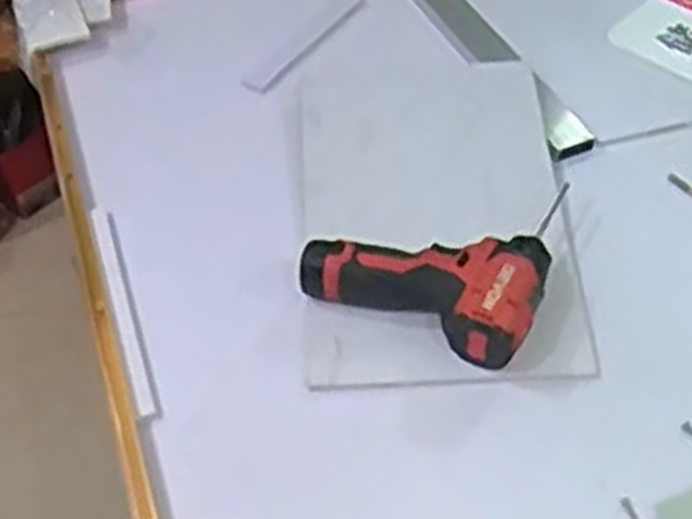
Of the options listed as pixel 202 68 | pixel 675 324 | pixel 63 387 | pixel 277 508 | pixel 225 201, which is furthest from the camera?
pixel 63 387

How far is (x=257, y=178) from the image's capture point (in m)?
0.98

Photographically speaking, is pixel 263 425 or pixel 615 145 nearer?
pixel 263 425

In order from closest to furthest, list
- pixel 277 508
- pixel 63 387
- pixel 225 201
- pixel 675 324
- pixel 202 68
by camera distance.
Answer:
1. pixel 277 508
2. pixel 675 324
3. pixel 225 201
4. pixel 202 68
5. pixel 63 387

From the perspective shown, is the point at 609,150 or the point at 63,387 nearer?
the point at 609,150

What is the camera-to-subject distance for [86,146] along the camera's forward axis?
39.99 inches

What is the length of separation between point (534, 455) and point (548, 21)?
54.9 cm

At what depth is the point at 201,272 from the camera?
35.38 inches

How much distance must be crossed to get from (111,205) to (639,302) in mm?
479

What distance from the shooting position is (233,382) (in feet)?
2.68

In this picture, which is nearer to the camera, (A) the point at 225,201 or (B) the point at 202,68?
(A) the point at 225,201

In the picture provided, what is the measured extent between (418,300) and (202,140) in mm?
302

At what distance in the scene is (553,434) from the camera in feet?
2.55

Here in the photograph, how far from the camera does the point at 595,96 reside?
1040 mm

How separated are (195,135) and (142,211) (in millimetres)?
107

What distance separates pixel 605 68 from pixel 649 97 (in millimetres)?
60

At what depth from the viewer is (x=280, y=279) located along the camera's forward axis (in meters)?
0.88

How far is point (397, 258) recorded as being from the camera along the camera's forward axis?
0.84m

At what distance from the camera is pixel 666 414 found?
791 millimetres

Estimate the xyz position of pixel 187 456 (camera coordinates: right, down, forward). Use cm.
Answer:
(-12.2, 15.1, 78.1)

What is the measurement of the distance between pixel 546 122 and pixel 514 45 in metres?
0.12

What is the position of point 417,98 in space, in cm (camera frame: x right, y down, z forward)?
(7.2, -16.2, 105.6)

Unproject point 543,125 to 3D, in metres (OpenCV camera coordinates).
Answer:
(0.190, -0.128, 1.010)
